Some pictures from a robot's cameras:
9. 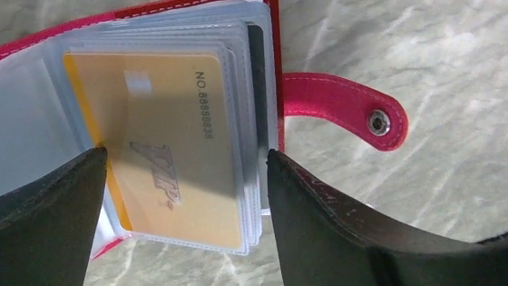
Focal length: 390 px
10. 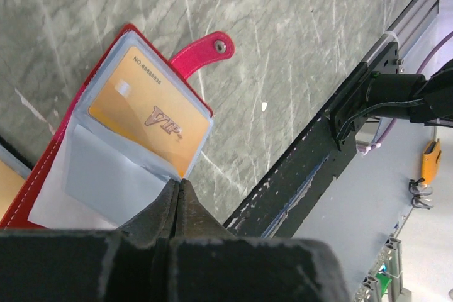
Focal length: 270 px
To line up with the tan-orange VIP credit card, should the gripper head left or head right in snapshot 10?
left
